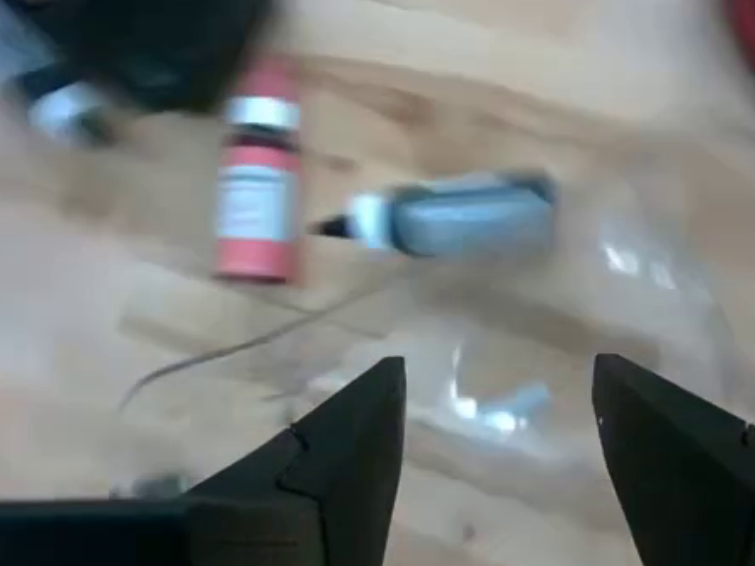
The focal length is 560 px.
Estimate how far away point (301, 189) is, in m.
0.309
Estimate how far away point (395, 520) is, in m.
0.289
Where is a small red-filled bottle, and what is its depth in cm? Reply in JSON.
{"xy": [261, 174], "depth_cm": 28.0}
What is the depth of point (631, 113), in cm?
28.5
